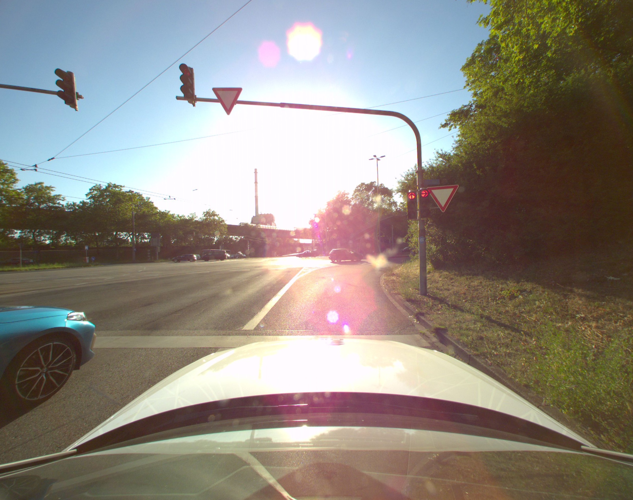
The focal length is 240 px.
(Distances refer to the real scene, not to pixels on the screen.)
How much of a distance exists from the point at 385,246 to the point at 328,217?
67.5 feet

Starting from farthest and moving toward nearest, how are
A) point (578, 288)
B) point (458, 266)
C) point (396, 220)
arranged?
point (396, 220) > point (458, 266) > point (578, 288)

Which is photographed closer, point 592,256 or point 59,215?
point 592,256

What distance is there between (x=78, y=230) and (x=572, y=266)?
7555cm

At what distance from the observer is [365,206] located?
72.6 metres

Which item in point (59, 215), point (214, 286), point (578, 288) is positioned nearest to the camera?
point (578, 288)

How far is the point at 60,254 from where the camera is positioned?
62973 millimetres

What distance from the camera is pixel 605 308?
12.4ft

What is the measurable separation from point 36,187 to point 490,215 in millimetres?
81268

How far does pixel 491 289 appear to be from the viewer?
6.12 m

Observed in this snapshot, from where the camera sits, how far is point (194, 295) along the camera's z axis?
8259 mm

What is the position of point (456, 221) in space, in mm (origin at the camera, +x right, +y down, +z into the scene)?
(5053, -1014, 8849)

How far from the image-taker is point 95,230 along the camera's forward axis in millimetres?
54403

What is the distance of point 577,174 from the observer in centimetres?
631

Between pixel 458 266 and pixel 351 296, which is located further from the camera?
pixel 458 266

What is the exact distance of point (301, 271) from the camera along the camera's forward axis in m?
16.9

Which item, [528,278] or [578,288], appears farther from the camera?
[528,278]

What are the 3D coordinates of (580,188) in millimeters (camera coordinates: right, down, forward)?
(6866, -1577, 6267)

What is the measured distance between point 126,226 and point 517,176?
69.3 meters

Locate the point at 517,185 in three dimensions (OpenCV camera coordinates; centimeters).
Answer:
(572, -181, 690)

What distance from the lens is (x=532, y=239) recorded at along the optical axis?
6.67 m

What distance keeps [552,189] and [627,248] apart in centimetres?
211

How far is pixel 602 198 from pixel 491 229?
94.0 inches
